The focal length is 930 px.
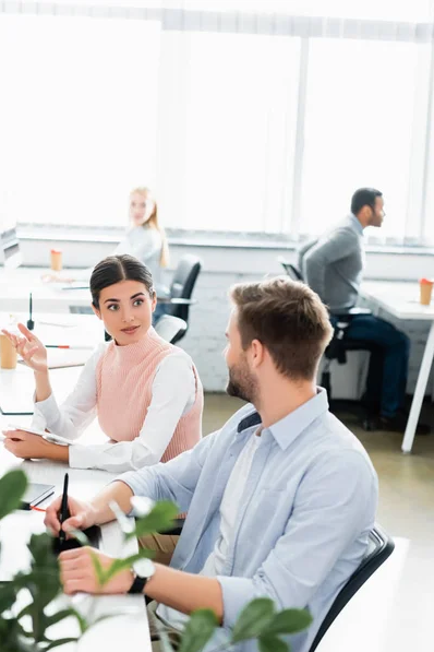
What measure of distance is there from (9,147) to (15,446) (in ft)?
13.1

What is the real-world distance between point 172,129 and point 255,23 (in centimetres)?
84

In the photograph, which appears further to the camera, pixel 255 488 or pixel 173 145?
pixel 173 145

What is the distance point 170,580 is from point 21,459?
2.69ft

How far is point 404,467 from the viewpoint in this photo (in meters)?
4.69

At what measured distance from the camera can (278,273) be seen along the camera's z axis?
20.3 ft

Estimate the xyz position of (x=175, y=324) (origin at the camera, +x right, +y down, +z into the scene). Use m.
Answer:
(-0.15, 0.00, 3.43)

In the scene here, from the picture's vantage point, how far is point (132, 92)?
589cm

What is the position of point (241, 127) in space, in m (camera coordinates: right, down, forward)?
(0.16, -1.27, 5.97)

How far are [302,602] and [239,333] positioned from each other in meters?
0.49

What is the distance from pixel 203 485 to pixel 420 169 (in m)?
4.57

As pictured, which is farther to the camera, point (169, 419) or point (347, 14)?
point (347, 14)

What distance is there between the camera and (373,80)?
19.6ft

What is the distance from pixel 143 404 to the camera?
241 cm

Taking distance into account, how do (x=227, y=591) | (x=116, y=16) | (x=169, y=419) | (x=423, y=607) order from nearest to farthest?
1. (x=227, y=591)
2. (x=169, y=419)
3. (x=423, y=607)
4. (x=116, y=16)

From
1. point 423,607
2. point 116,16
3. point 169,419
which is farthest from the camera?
point 116,16

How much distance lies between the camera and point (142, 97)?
19.4ft

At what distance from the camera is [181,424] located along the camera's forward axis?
2433mm

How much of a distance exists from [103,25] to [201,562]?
463cm

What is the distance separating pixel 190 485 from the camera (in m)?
2.00

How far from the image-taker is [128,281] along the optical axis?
8.25 ft

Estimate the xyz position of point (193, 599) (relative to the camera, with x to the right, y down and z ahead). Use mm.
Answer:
(-39, 451, 1538)

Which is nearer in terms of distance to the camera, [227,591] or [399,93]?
[227,591]
